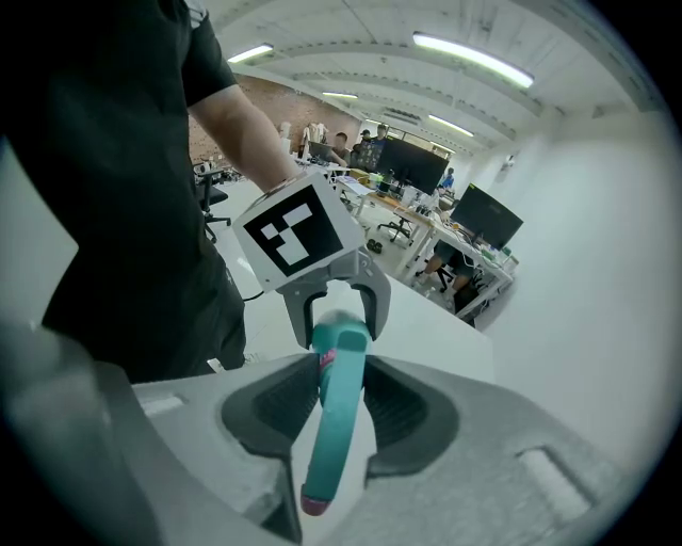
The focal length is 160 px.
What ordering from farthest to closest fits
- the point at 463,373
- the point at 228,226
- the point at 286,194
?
1. the point at 228,226
2. the point at 463,373
3. the point at 286,194

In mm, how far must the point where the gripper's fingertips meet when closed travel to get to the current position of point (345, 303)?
319

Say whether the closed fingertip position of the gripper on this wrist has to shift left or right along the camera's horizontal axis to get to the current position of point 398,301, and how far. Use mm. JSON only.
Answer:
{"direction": "right", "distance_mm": 177}

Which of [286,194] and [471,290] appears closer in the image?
[286,194]

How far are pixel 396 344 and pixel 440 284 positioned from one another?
186.3cm

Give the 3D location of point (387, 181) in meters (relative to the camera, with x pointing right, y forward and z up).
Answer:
(0.375, 1.222, 0.769)

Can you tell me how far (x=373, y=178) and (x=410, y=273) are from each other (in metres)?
0.963

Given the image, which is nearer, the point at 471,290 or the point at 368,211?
the point at 471,290

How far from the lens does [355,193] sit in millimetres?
1253

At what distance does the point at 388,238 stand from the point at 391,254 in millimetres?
381

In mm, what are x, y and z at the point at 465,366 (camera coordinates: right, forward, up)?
(362, 371, -274)

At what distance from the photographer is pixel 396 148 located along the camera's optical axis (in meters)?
1.171

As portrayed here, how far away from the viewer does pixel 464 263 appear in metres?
1.476

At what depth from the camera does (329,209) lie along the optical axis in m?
0.104

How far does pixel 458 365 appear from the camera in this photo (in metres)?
0.369

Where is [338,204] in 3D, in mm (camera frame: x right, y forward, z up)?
(-3, 104, 47)

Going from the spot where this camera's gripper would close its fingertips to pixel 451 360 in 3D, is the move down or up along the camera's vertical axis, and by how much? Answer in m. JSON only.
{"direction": "down", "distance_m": 0.195}

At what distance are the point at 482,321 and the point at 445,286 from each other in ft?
1.920

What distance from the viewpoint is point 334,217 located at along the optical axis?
0.107m

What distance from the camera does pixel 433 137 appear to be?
356.4 centimetres

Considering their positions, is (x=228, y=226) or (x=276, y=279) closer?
(x=276, y=279)

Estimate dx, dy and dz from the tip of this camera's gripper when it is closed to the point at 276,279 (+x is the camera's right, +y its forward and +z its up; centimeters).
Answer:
(-4.6, 1.9, 4.8)

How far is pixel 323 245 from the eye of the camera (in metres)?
0.117

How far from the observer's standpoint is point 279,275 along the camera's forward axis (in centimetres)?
12.4

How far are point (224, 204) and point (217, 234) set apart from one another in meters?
0.835

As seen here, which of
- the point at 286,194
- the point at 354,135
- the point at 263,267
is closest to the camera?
the point at 286,194

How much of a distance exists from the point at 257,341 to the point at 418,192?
5.793 feet
